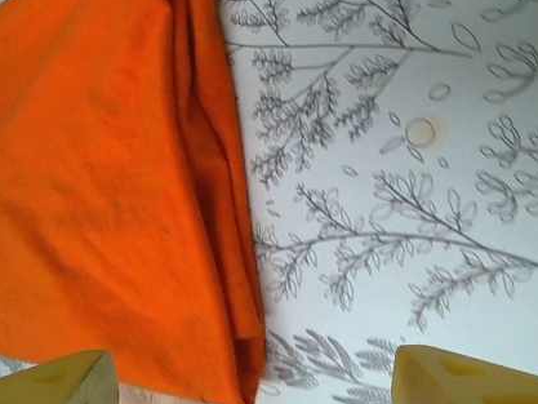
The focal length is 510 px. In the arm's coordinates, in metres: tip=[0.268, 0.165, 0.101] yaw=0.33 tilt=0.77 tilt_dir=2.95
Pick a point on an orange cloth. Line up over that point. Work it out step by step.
Orange cloth: pixel (85, 94)
Spot straight below the gripper: (429, 269)
Offset right in the image ≈ -0.147 m
Offset up in the image ≈ 0.064 m
Image right, in the arm's axes = (cos(yaw), sin(yaw)) = (cos(0.33), sin(0.33)) = (0.946, 0.324)
Image up, in the arm's axes = (-sin(yaw), cos(yaw)) = (-0.324, 0.946)
Move = offset right * image right + offset up * image up = -0.147 * (0.946, 0.324) + 0.064 * (-0.324, 0.946) = (-0.160, 0.013) m
Goal = tip + move = (0.268, 0.165) + (-0.160, 0.013) = (0.108, 0.178) m
Length of the move = sqrt((-0.160)^2 + 0.013^2) = 0.161 m
Lined up to begin with (within 0.02 m)? 0.161 >= 0.02, so no
